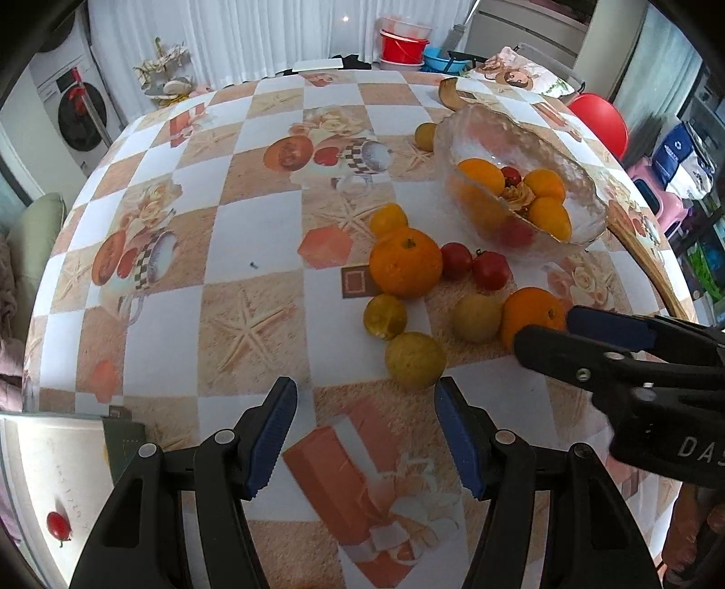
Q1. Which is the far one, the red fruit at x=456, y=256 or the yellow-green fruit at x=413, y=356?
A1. It's the red fruit.

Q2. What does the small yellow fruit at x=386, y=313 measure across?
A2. That'd be about 2.0 centimetres.

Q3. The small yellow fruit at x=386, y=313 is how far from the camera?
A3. I'd say 12.6 centimetres.

